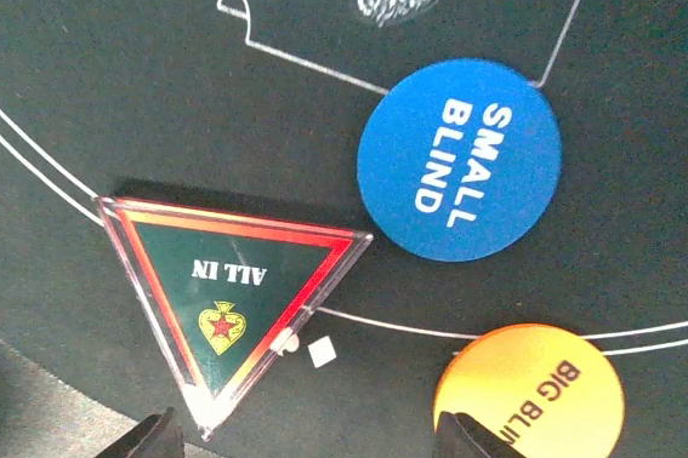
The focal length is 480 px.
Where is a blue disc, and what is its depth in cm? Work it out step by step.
Pixel: (460, 164)
Edge pixels: (459, 59), (459, 261)
Size in the image = 261 − 59 = 202 px
Real size ≈ 4.9 cm
Distance = focal length × real size ÷ size in the image = 480 × 4.9 ÷ 202 = 11.6 cm
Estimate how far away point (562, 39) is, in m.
0.11
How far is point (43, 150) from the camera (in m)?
0.13
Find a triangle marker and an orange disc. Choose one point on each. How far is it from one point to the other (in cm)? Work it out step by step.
Triangle marker: at (228, 285), depth ≈ 12.7 cm
Orange disc: at (533, 382), depth ≈ 12.4 cm
Offset in the image plane ≈ 8.4 cm
Depth offset = 12.7 − 12.4 = 0.3 cm
Distance = √(offset in the image plane² + depth offset²) = √(8.4² + 0.3²) = 8.4 cm
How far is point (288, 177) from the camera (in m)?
0.12
